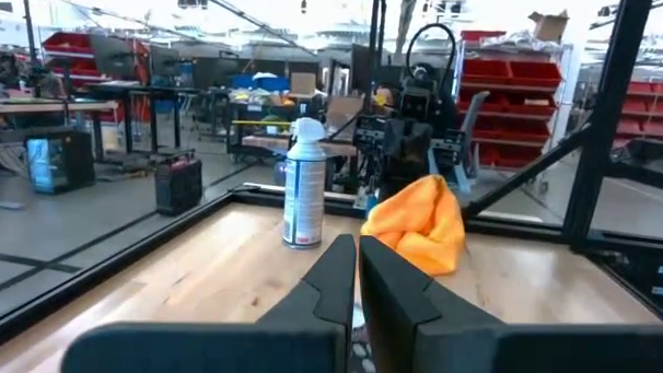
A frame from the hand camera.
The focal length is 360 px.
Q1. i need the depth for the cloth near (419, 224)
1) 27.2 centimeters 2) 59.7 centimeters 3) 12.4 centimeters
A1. 2

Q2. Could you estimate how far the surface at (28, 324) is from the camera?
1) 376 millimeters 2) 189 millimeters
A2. 1

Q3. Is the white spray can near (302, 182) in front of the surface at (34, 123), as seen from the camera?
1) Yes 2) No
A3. 1

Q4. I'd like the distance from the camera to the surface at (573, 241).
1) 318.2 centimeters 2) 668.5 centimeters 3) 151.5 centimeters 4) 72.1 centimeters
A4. 4

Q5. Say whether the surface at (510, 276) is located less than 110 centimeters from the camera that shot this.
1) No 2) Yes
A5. 2

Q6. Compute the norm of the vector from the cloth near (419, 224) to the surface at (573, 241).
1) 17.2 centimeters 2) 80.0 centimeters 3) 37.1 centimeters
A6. 3

